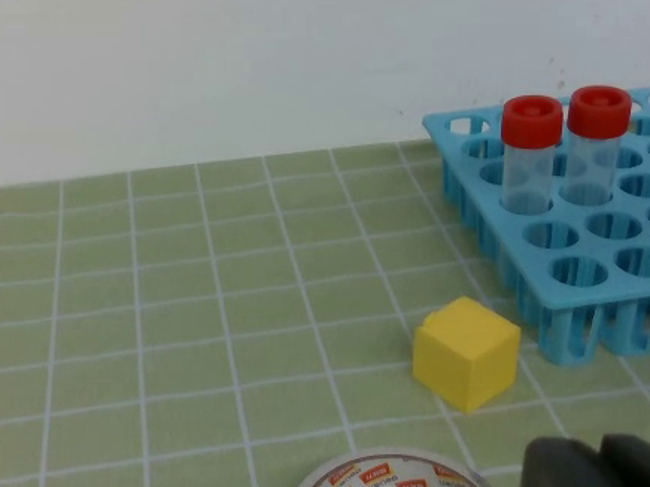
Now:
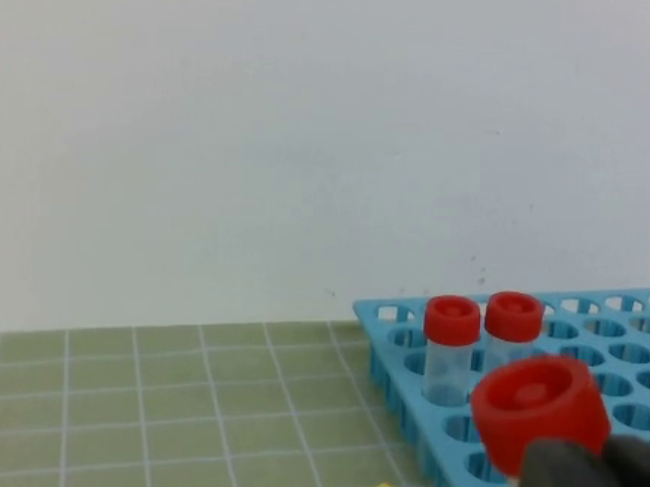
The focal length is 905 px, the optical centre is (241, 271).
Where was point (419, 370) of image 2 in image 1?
[497, 180]
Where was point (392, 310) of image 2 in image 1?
[465, 122]
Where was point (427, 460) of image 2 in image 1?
[507, 272]
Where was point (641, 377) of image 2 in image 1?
out of view
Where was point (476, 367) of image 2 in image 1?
[558, 171]
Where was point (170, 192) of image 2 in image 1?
[220, 16]
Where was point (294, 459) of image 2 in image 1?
[369, 281]
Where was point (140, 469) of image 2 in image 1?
[214, 302]
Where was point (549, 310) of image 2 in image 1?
[636, 107]
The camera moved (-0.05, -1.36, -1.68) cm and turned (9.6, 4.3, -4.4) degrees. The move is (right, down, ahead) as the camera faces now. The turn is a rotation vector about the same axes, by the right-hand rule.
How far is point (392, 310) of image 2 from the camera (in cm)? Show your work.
Same point in image 1: (465, 122)
Lens distortion: small
With the camera's turn undone = (465, 122) rotated by (-9.6, -4.3, 4.4) degrees = (397, 291)
Parallax in y = 291 - 310 = -19 px
Pixels from centre = 291 - 271 = 20 px
Depth = (focal length · move down - pixels from centre · move ahead) / parallax = (905 · (-1.36) - 20 · (-1.68)) / (-19) = (-1230.8 - (-33.6)) / (-19) = -1197.2 / (-19) = 63.0 cm
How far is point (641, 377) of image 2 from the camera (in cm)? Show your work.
Same point in image 1: out of view, so can't triangulate
Depth ≈ 55.8 cm
